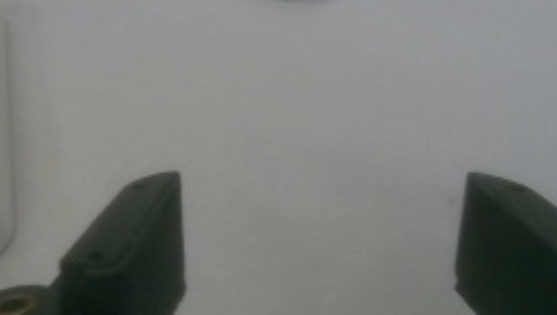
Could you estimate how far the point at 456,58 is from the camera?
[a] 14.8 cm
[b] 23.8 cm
[b] 23.8 cm
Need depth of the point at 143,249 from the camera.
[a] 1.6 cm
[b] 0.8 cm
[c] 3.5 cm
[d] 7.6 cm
[d] 7.6 cm
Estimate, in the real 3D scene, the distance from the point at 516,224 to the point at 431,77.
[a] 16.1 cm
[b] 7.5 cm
[a] 16.1 cm
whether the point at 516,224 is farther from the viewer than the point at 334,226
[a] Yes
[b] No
[b] No
